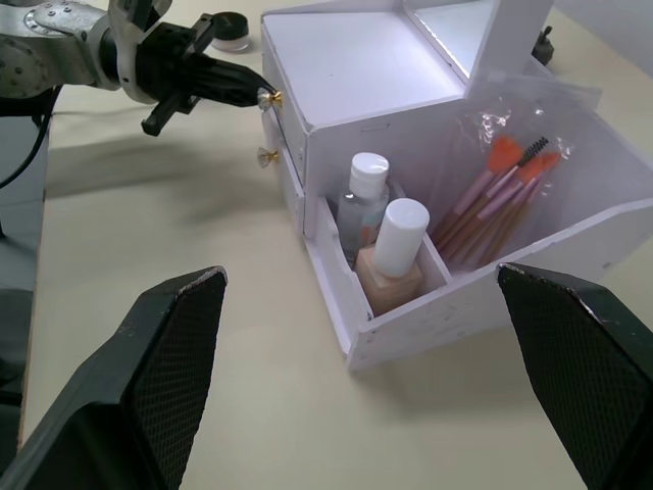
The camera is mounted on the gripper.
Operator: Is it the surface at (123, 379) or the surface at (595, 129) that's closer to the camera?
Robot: Looking at the surface at (123, 379) and the surface at (595, 129), what sits nearer the lens is the surface at (123, 379).
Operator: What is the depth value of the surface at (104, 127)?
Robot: In this image, the depth of the surface at (104, 127) is roughly 41.0 cm.
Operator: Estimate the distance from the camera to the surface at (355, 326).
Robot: Looking through the camera, the surface at (355, 326) is about 25.6 cm away.
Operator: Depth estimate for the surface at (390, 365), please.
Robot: Along the camera's viewing axis, the surface at (390, 365) is 28.4 cm out.
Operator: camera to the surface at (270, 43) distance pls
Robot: The range from the camera to the surface at (270, 43) is 31.3 cm.
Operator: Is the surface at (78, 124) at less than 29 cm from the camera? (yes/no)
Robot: no
